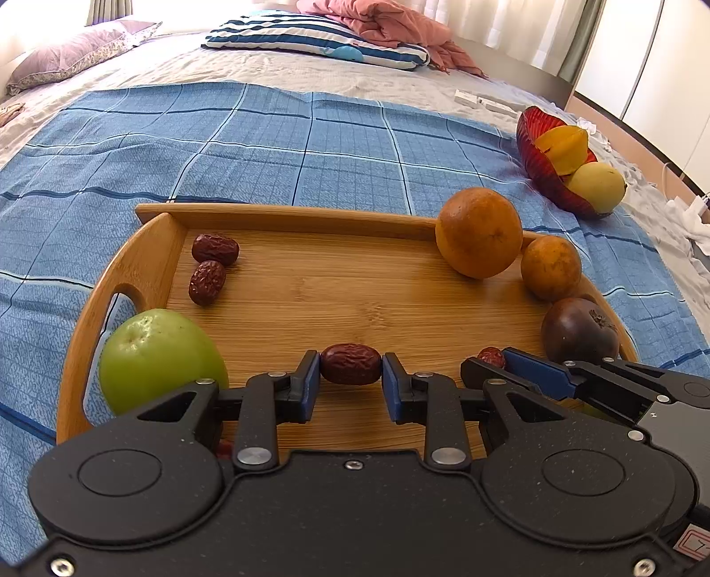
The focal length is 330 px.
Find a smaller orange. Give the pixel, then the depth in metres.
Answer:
(550,268), 0.221 metres

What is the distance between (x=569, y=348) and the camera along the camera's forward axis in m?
0.177

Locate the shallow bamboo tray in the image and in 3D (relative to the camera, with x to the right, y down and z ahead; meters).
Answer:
[284,218], at (-0.050, -0.044, 0.231)

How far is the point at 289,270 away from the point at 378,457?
0.166 metres

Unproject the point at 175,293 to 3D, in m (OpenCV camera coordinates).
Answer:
(-0.110, 0.008, 0.184)

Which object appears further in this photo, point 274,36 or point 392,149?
point 274,36

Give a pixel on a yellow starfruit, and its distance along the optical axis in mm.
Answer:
[564,147], 402 mm

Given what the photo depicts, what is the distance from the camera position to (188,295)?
18.5cm

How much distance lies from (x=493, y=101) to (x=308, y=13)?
709 millimetres

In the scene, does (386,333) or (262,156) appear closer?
(386,333)

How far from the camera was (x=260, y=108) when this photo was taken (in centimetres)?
39.9

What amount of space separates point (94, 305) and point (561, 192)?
51.3 centimetres

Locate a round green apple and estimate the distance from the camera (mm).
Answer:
[162,362], 105 mm

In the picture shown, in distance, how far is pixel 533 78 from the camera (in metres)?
1.311

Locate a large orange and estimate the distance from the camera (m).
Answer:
(479, 233), 0.210 m

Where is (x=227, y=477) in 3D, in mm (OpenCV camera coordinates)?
(-25, 39, 54)

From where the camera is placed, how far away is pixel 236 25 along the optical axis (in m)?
0.773

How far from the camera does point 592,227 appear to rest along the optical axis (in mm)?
387

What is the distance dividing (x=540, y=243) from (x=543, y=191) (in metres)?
0.243

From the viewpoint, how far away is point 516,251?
22.2cm

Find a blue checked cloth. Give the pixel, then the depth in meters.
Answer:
(266,133), 0.348 meters

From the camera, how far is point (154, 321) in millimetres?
112

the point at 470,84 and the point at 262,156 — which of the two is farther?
the point at 470,84
